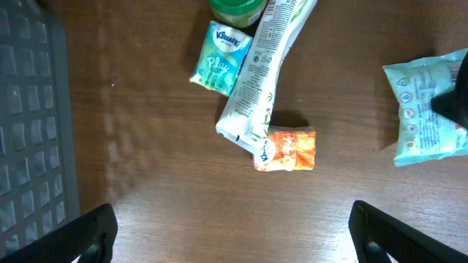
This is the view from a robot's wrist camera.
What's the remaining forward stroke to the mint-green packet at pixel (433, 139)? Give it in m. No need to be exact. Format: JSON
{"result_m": 0.16}
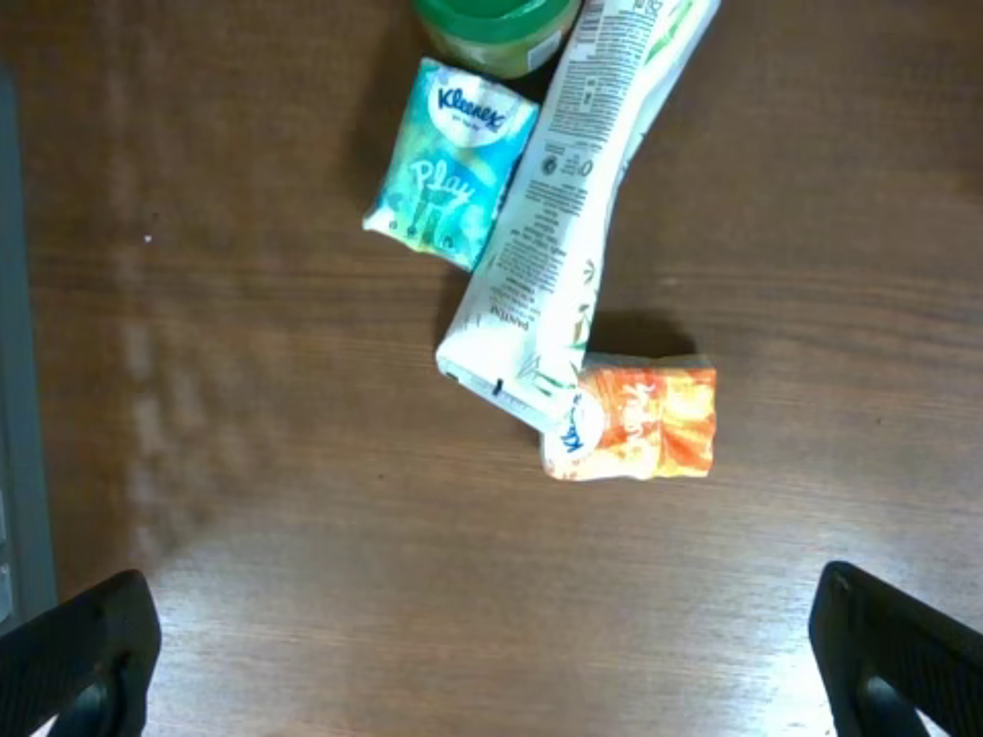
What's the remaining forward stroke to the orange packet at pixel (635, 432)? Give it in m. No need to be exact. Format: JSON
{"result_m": 0.18}
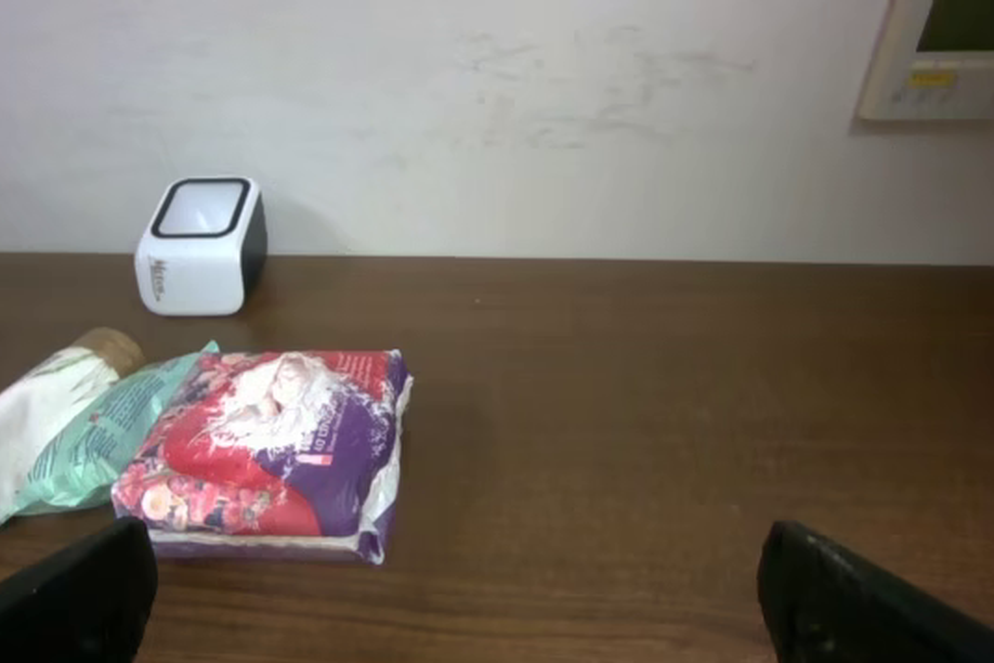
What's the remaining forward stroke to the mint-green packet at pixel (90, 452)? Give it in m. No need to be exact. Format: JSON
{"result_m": 0.18}
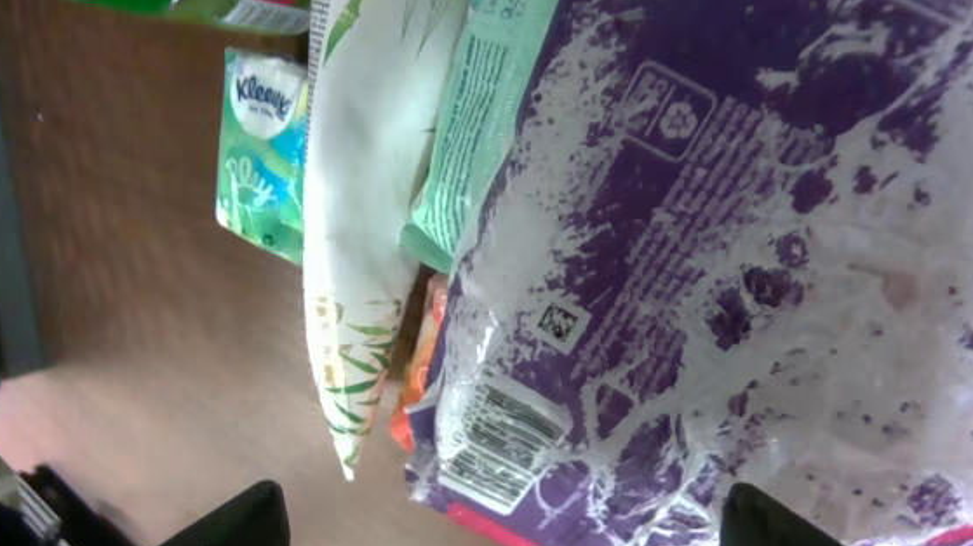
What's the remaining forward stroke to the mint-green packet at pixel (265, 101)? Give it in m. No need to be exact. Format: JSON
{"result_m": 0.15}
